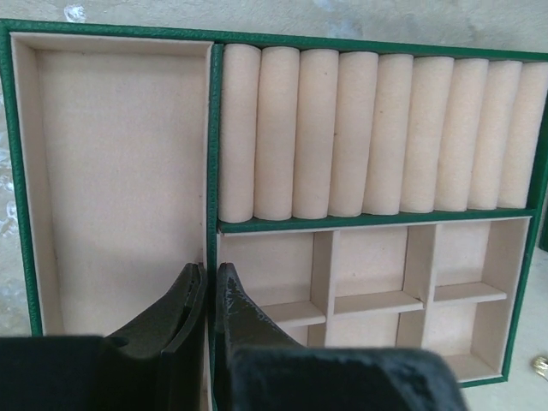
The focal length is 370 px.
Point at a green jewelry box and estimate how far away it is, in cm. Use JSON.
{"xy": [112, 87], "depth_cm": 13.5}
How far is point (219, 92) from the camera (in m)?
0.126
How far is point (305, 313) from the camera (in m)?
0.162
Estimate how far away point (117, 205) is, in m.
0.146
